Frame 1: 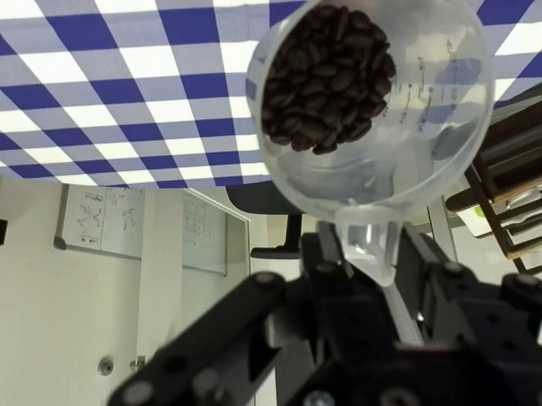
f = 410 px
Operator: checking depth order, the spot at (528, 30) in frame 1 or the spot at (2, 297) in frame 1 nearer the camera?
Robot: That's the spot at (528, 30) in frame 1.
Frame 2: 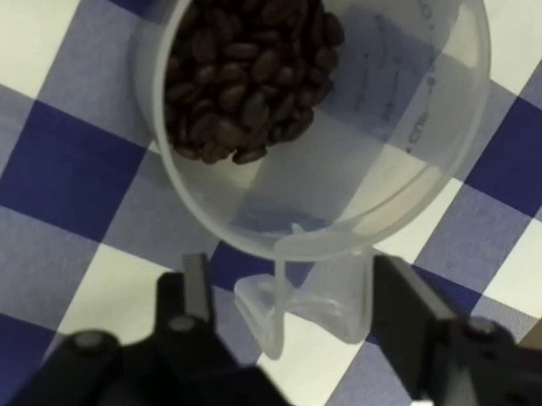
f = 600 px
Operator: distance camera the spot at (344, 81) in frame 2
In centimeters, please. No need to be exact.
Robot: About 22 cm.
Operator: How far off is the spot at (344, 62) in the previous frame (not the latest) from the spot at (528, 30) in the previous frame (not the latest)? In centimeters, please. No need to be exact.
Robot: It's about 27 cm.
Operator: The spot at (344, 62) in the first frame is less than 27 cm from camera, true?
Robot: Yes
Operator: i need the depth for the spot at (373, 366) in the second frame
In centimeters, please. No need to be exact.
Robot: Estimated at 29 cm.
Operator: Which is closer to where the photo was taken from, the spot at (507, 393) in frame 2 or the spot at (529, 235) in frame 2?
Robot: The spot at (507, 393) in frame 2 is nearer.
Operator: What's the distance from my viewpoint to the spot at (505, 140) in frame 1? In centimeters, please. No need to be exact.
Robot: Roughly 119 cm from the viewpoint.
